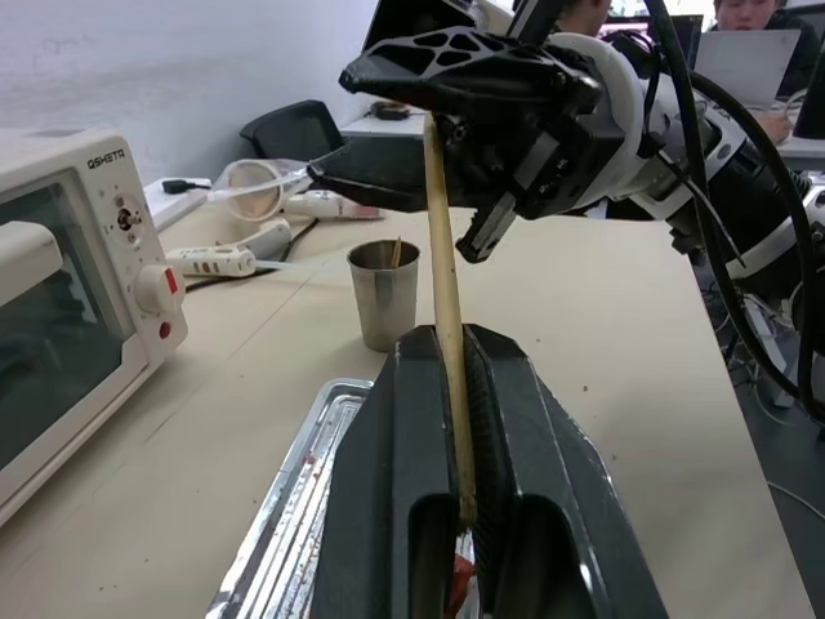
What would a ruler say the cup at <384, 289> is, lengthwise? A rough figure will do. Answer in a sentence.
=> The longest visible dimension of the cup at <384, 289> is 10 centimeters.
